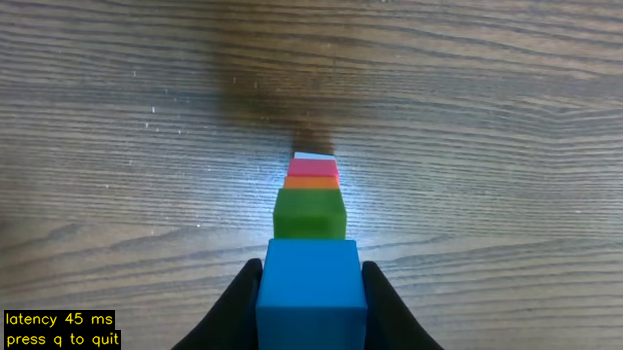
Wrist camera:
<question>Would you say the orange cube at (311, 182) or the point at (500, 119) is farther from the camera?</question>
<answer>the point at (500, 119)</answer>
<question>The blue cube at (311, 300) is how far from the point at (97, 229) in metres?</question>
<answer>0.209 m</answer>
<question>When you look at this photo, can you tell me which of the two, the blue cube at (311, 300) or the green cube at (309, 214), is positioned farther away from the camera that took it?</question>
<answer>the green cube</answer>
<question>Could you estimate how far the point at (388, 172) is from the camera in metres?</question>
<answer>0.222 m</answer>
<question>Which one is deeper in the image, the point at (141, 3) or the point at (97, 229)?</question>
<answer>the point at (97, 229)</answer>
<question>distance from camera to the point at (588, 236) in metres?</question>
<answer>0.238 m</answer>
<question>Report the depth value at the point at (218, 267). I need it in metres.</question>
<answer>0.239 m</answer>
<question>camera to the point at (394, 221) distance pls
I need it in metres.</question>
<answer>0.232 m</answer>
